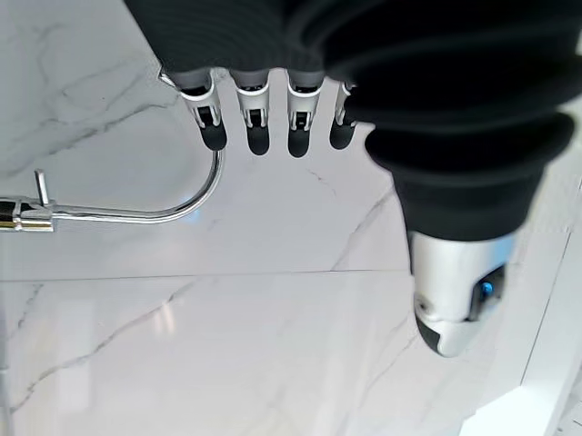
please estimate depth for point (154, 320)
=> Close to 54.1 cm.
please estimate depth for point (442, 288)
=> Close to 11.3 cm.
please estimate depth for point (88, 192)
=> Close to 45.5 cm.
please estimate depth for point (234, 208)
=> Close to 57.1 cm.
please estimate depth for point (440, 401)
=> Close to 116.6 cm.
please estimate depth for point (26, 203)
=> Close to 31.7 cm.
